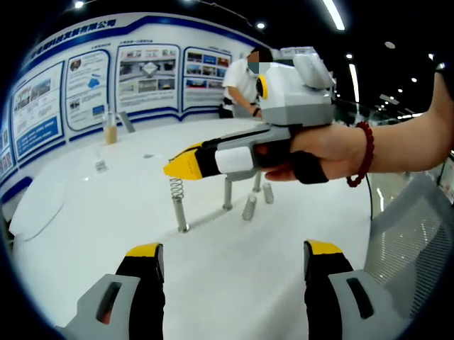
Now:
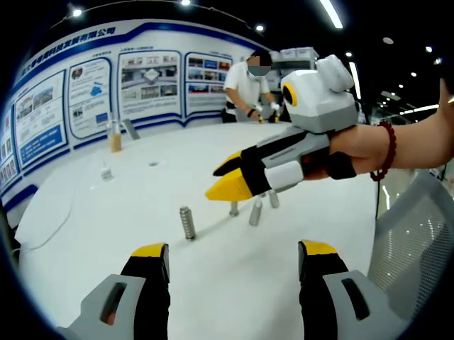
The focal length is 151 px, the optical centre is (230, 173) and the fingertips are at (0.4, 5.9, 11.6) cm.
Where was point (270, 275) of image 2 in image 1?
[265, 270]
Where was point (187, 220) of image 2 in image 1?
[179, 212]
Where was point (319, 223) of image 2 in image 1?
[314, 221]
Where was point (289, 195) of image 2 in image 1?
[284, 191]
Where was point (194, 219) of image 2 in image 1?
[184, 211]
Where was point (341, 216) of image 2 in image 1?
[336, 216]
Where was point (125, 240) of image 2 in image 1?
[118, 233]
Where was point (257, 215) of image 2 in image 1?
[250, 210]
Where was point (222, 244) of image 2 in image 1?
[215, 237]
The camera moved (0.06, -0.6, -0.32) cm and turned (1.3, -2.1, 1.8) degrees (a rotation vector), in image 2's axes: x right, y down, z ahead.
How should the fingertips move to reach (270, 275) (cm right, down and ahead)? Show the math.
Match in image 1: (265, 270)
Lens distortion: too large to triangulate
Depth ~ 14.9 cm
Right of the camera ~ 4.9 cm
Down from the camera ~ 12.4 cm
Offset = (right, down, depth) - fingertips = (4.9, 12.4, 14.9) - (0.4, 5.9, 11.6) = (4.5, 6.5, 3.3) cm
Would the fingertips close on that exact spot? no
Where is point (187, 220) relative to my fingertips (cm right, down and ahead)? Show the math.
Match in image 1: (179, 212)
Lens distortion: small
Corrected for the turn = (179, 212) rotated by (-1.3, 2.1, -1.8) degrees = (186, 217)
Shift in y = 217 - 220 = -3 px, too small to triangulate
Depth ~ 18.6 cm
Right of the camera ~ -5.7 cm
Down from the camera ~ 6.2 cm
Offset = (right, down, depth) - fingertips = (-5.7, 6.2, 18.6) - (0.4, 5.9, 11.6) = (-6.1, 0.3, 7.0) cm
Would the fingertips close on that exact spot? no
